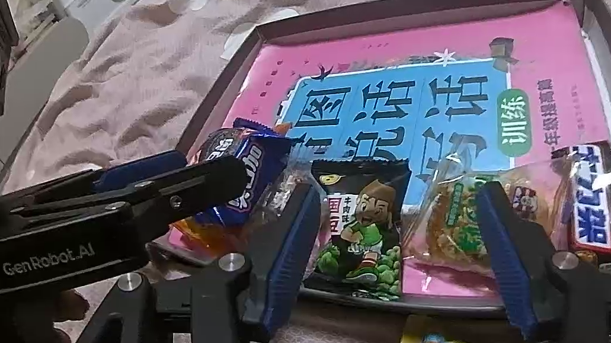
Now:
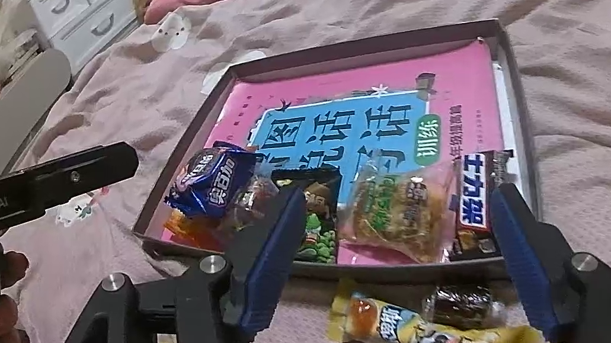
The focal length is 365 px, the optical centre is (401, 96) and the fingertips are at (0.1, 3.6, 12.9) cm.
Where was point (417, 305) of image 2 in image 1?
out of view
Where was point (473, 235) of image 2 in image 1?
[593, 258]
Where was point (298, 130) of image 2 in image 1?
[342, 104]
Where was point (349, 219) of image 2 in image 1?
[420, 230]
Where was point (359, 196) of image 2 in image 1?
[436, 201]
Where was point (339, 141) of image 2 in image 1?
[398, 120]
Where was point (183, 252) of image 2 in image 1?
[195, 263]
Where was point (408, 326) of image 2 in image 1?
out of view
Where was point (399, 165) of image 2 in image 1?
[480, 155]
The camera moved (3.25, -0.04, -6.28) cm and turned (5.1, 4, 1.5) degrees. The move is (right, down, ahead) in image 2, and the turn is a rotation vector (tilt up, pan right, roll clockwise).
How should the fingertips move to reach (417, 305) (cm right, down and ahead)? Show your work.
In image 1: out of view, so can't triangulate
Depth ≈ 17.8 cm
Right of the camera ≈ 0.9 cm
Down from the camera ≈ 11.6 cm
From the fingertips = (right, down, depth) - fingertips = (0.9, 11.6, 17.8) - (0.1, 3.6, 12.9) = (0.8, 8.0, 4.9) cm
Between the fingers? no
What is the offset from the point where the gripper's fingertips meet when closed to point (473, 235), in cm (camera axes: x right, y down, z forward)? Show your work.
In image 1: (593, 258)
Lens distortion: too large to triangulate
Depth ≈ 18.5 cm
Right of the camera ≈ 3.9 cm
Down from the camera ≈ 7.5 cm
From the fingertips = (right, down, depth) - fingertips = (3.9, 7.5, 18.5) - (0.1, 3.6, 12.9) = (3.8, 3.9, 5.6) cm
Between the fingers? no
